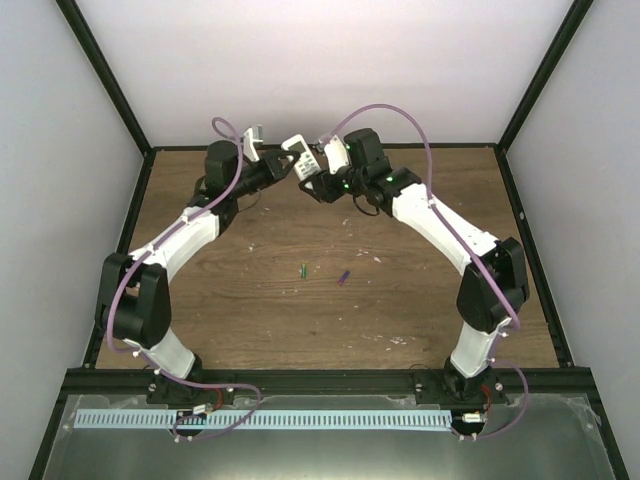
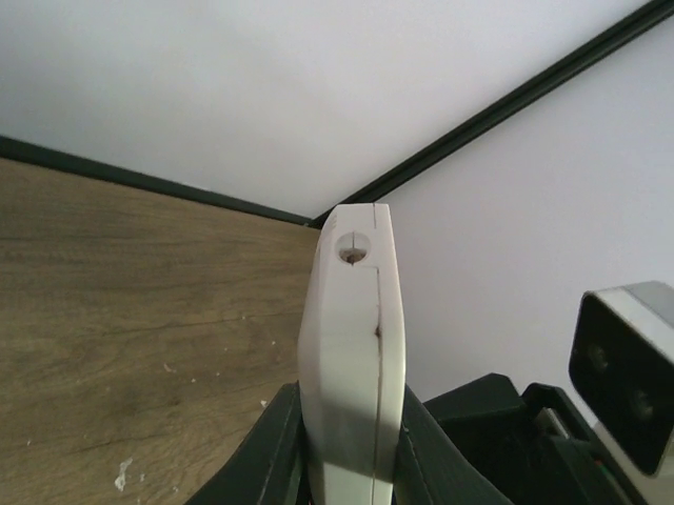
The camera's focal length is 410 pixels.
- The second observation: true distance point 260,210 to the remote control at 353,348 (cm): 66.4
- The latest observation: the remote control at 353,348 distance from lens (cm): 6.8
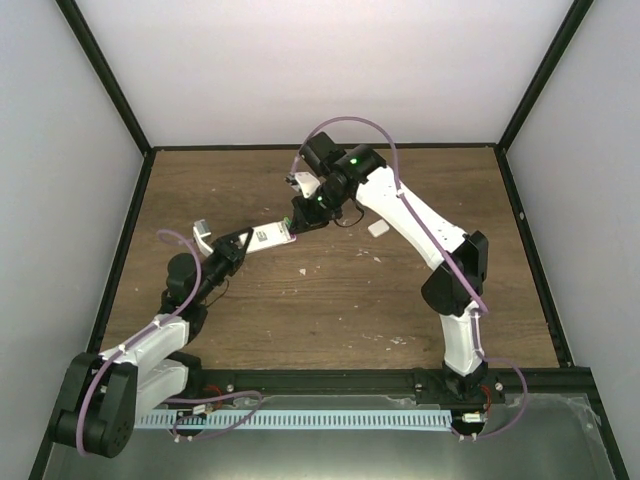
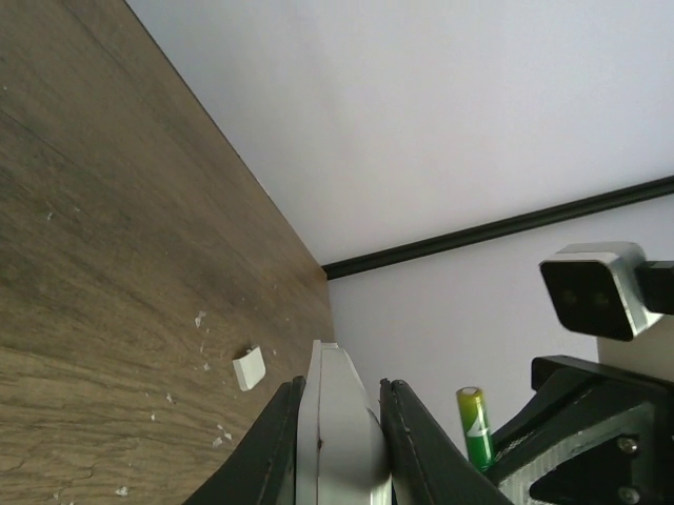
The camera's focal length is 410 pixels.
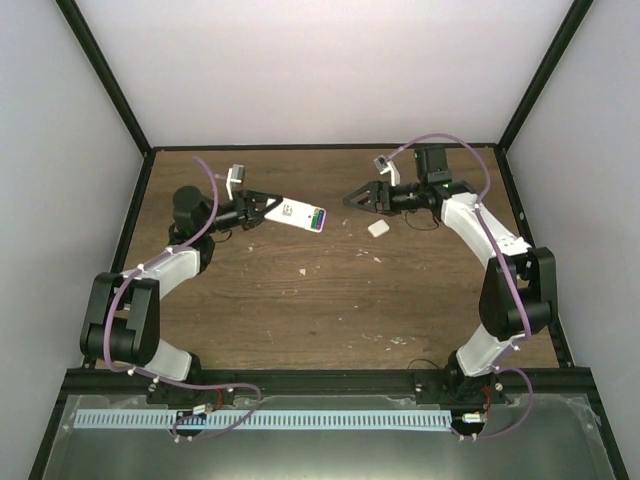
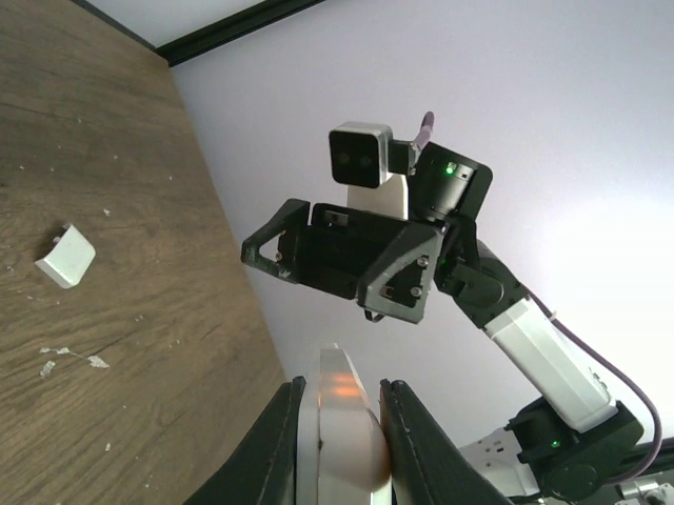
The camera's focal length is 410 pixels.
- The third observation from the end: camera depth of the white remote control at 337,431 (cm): 6.9
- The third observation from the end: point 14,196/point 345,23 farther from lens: point 345,23
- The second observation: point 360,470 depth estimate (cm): 7.4
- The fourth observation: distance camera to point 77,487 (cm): 22.9
